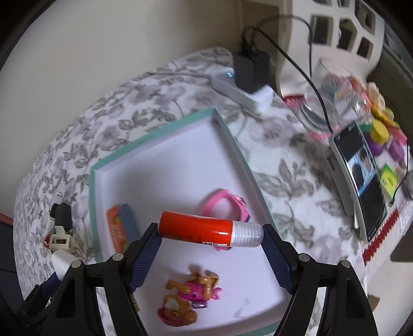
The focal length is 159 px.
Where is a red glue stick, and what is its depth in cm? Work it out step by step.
Location: (204, 230)
Edges: (209, 245), (212, 217)
Size in the image = sqrt((212 - 209)**2 + (245 - 217)**2) = 28 px
Actual size ~ 1.9 cm
Distance from the camera = focal length * actual size / size in the image = 159 * 1.9 / 28 = 10.8 cm
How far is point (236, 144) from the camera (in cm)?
18.2
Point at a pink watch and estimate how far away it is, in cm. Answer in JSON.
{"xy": [229, 202], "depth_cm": 18.8}
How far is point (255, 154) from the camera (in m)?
0.207
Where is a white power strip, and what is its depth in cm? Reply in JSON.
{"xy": [240, 93], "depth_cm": 22.3}
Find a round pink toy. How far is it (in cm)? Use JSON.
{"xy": [175, 314], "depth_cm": 12.1}
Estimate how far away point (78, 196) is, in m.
0.237
